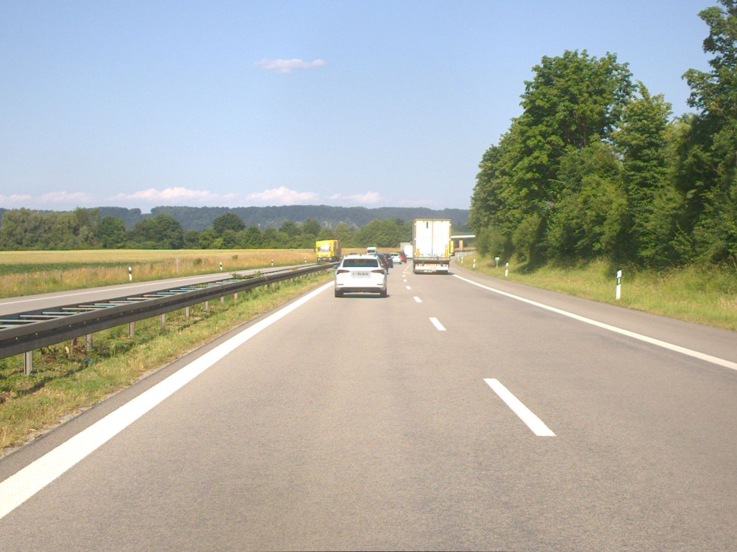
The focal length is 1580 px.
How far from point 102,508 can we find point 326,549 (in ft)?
5.91

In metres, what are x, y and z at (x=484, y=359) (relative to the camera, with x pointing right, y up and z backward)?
(1.65, -1.19, -22.52)

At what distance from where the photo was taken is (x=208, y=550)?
26.4ft

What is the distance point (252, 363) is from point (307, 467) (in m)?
10.2

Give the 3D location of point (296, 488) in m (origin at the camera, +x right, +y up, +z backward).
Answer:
(-0.46, -1.36, -10.15)

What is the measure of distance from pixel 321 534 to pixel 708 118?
161 ft

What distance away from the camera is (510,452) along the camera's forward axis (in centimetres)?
1204

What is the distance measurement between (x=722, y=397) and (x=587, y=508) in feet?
26.2

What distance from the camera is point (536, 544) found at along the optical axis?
8.30 m

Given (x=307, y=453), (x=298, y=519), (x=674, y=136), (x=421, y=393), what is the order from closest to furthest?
1. (x=298, y=519)
2. (x=307, y=453)
3. (x=421, y=393)
4. (x=674, y=136)

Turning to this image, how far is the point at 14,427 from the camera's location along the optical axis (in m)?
13.2

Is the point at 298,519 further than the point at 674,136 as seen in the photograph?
No

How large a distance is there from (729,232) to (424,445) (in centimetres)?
4274

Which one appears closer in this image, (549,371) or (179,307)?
(549,371)

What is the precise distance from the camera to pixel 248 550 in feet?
26.7

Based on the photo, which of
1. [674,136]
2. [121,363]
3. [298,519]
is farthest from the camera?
[674,136]

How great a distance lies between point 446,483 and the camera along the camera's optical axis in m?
10.5

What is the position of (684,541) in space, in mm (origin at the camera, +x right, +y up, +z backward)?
(1690, -1412, -8439)

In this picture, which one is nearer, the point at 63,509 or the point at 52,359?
the point at 63,509

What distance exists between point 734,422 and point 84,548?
8021 mm

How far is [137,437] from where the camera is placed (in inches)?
507

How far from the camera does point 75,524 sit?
29.0 ft

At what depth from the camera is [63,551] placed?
811 centimetres
